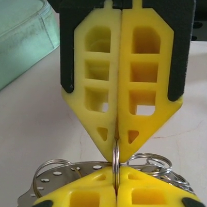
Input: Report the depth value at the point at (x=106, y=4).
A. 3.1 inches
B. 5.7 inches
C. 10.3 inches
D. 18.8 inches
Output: A. 3.1 inches
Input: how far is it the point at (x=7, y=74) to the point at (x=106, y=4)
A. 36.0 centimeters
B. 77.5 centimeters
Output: A. 36.0 centimeters
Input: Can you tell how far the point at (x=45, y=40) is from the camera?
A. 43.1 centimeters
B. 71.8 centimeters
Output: A. 43.1 centimeters
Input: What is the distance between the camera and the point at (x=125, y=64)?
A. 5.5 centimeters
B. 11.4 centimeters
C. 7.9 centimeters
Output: C. 7.9 centimeters
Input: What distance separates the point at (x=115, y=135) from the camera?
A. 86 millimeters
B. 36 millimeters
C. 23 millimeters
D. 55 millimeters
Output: A. 86 millimeters
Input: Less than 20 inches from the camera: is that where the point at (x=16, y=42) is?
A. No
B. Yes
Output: B. Yes
